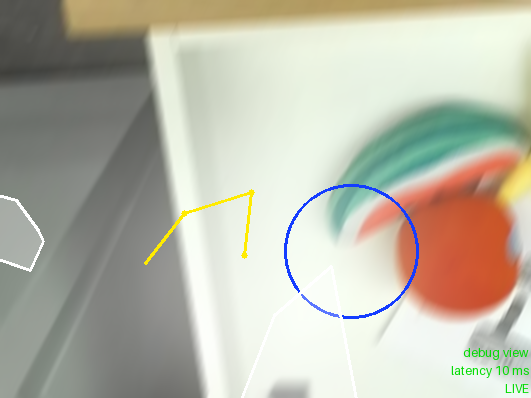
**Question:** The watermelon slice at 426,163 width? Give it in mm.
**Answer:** That'd be about 49 millimetres.

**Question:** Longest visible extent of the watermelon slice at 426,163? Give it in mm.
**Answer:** Roughly 125 millimetres at its longest.

